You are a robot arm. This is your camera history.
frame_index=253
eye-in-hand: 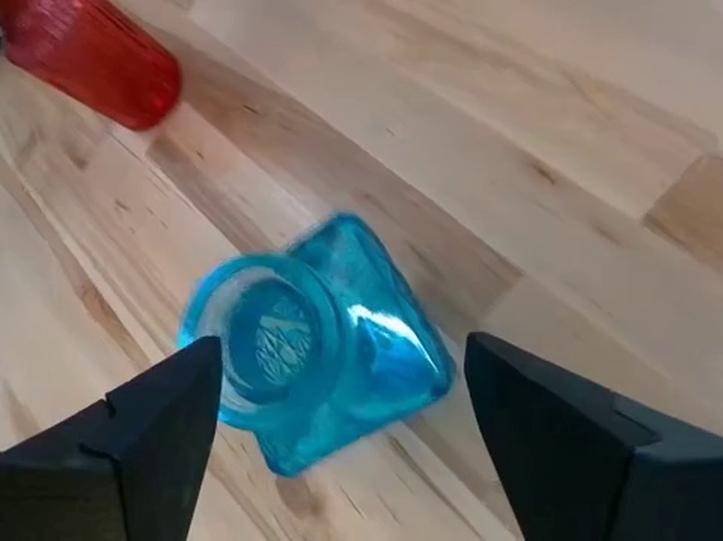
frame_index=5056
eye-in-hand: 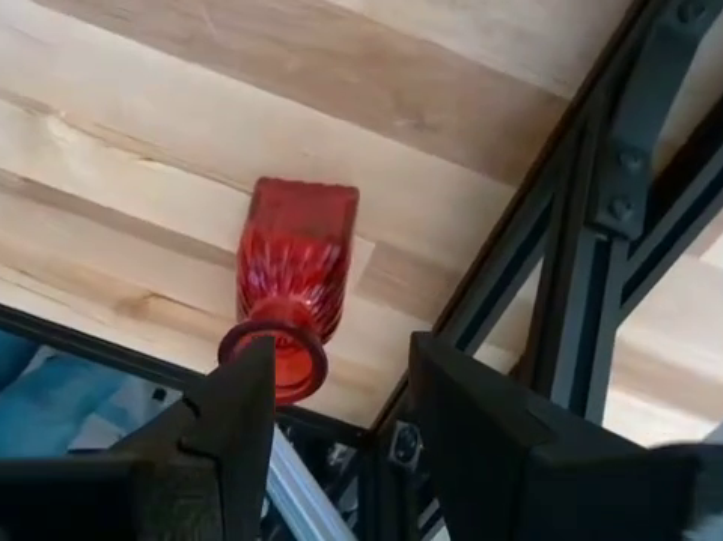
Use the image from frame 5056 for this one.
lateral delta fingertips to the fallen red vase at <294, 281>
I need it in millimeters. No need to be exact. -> 12 mm left, approximately.
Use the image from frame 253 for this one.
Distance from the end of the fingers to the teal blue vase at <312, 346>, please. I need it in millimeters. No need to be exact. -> Distance is 23 mm.
